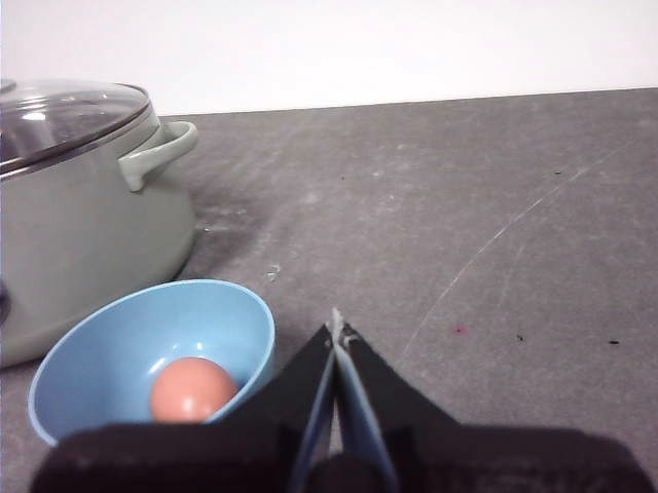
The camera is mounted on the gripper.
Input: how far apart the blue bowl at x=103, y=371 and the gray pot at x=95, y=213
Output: Approximately 9.8 cm.
